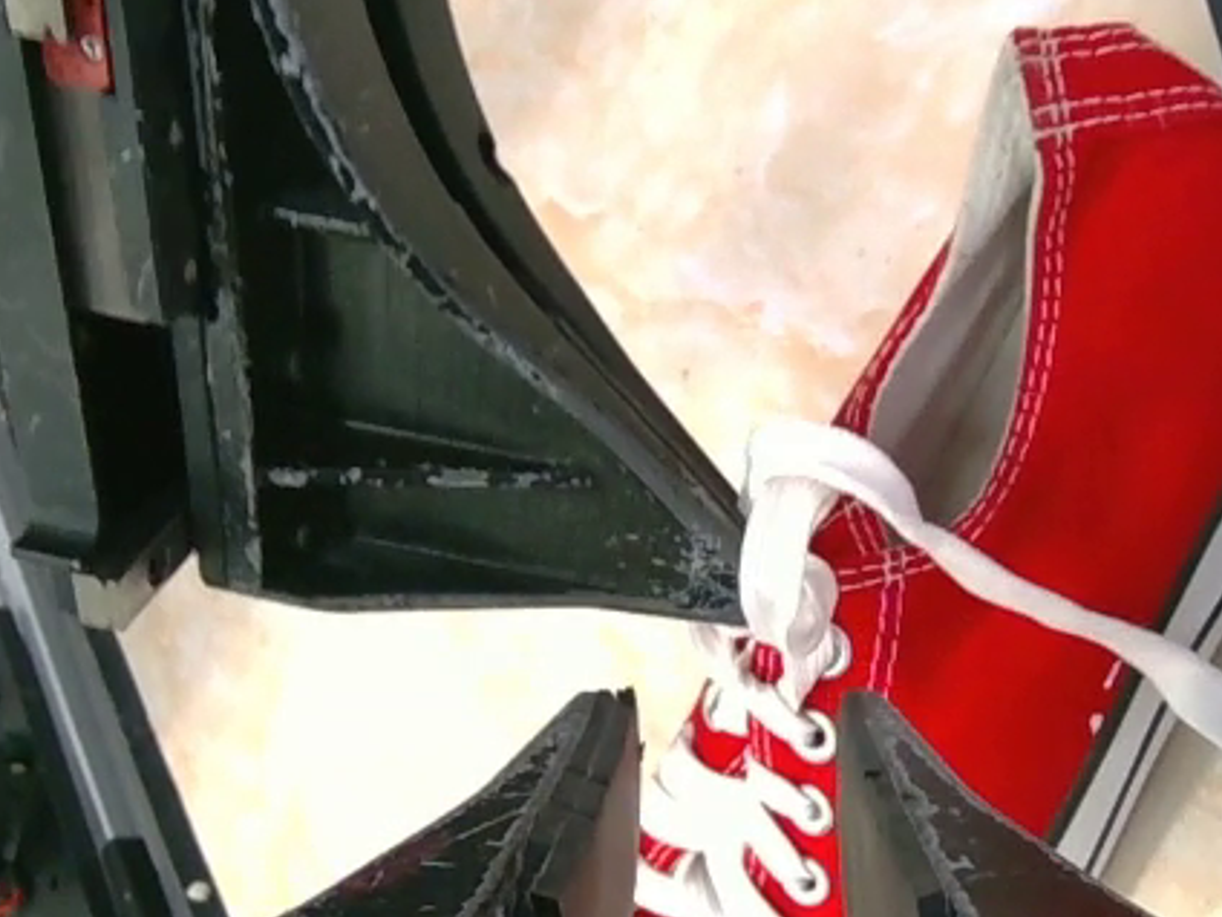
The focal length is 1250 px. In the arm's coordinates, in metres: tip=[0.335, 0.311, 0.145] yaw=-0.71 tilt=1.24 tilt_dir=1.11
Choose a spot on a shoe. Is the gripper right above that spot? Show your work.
Shoe: at (1018, 534)
Going straight down, the gripper lands at: (1068, 790)
Error right in the picture ≈ 0.011 m (measured in the arm's xy plane; from this camera angle, the point appears left of the landing spot)
Error up in the picture ≈ 0.037 m
Picture right, in the arm's axes = (cos(yaw), sin(yaw)) = (cos(-0.71), sin(-0.71)) = (0.758, -0.652)
Picture up, in the arm's axes = (-sin(yaw), cos(yaw)) = (0.652, 0.758)
Move = error right × picture right + error up × picture up = 0.011 × (0.758, -0.652) + 0.037 × (0.652, 0.758) = (0.032, 0.021) m
Goal = tip + move = (0.335, 0.311) + (0.032, 0.021) = (0.367, 0.332) m
Length of the move = √(0.032² + 0.021²) = 0.038 m
Lined up (within 0.02 m)? 0.038 ≥ 0.02, so no
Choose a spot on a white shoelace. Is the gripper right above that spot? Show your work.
White shoelace: at (713, 811)
Going straight down, the gripper lands at: (1068, 790)
Error right in the picture ≈ -0.058 m
Error up in the picture ≈ -0.004 m
Picture right, in the arm's axes = (cos(yaw), sin(yaw)) = (cos(-0.71), sin(-0.71)) = (0.758, -0.652)
Picture up, in the arm's axes = (-sin(yaw), cos(yaw)) = (0.652, 0.758)
Move = error right × picture right + error up × picture up = -0.058 × (0.758, -0.652) + (-0.004) × (0.652, 0.758) = (-0.047, 0.035) m
Goal = tip + move = (0.335, 0.311) + (-0.047, 0.035) = (0.288, 0.346) m
Length of the move = √((-0.047)² + 0.035²) = 0.059 m
Lined up (within 0.02 m)? 0.059 ≥ 0.02, so no
